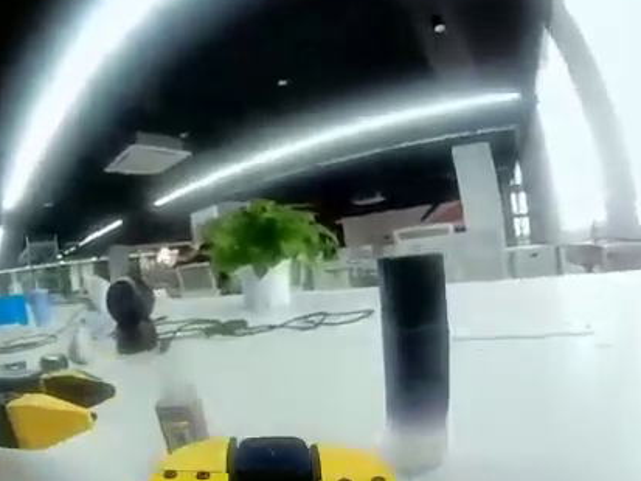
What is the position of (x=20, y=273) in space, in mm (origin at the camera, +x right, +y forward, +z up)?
(-4711, 3592, -329)

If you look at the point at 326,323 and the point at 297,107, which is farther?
the point at 297,107

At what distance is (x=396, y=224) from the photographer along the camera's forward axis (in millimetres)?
5355

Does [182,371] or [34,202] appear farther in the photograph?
[34,202]

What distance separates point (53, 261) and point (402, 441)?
5769 millimetres

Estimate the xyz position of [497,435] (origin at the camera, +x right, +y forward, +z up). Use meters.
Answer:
(0.119, 0.162, -0.119)

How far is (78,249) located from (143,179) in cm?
169.3

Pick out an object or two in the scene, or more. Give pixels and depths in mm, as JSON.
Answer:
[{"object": "tall dark cylinder bottle", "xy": [415, 352], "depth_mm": 148}, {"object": "potted plant", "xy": [264, 241], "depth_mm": 826}, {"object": "small bottle", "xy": [182, 418], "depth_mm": 147}]

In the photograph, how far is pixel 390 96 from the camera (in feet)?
11.593

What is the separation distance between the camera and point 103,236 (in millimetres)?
4540

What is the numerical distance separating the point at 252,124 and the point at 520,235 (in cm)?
446.2

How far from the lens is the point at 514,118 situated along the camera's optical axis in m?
4.088

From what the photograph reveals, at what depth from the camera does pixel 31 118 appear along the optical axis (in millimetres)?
2067

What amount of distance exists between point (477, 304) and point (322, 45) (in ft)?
8.761

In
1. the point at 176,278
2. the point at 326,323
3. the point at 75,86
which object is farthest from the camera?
the point at 176,278

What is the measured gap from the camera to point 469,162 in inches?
194.18

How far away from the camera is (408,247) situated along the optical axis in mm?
1376

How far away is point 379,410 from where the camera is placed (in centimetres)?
23.2
